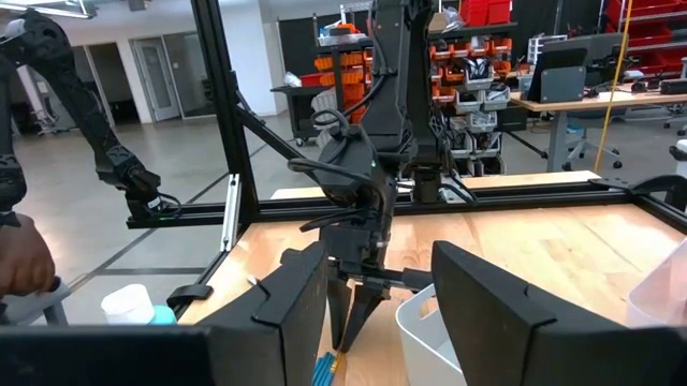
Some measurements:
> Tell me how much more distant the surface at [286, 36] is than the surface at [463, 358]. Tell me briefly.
About 4.19 meters.
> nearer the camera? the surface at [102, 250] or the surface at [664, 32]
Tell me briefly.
Going with the surface at [102, 250].
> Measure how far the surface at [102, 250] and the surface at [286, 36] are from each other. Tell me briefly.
My estimate is 3.13 meters.
